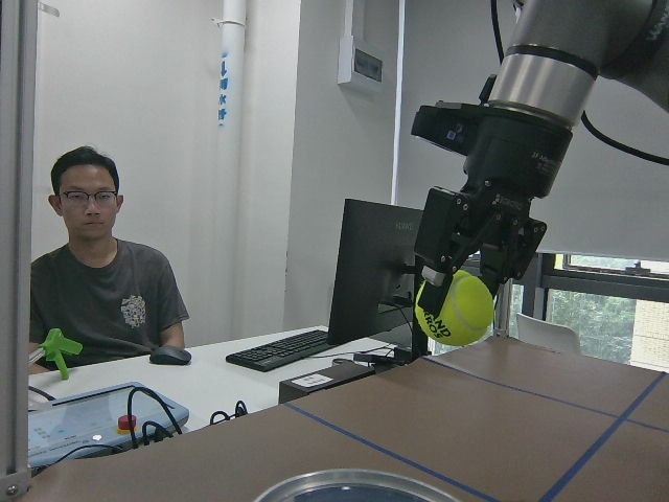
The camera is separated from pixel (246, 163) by two thousand five hundred seventy-one millimetres.
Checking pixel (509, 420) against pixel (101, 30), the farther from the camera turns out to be pixel (101, 30).
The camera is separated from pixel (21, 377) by four hundred ninety-one millimetres.
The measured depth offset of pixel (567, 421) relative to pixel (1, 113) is three hundred ten millimetres.
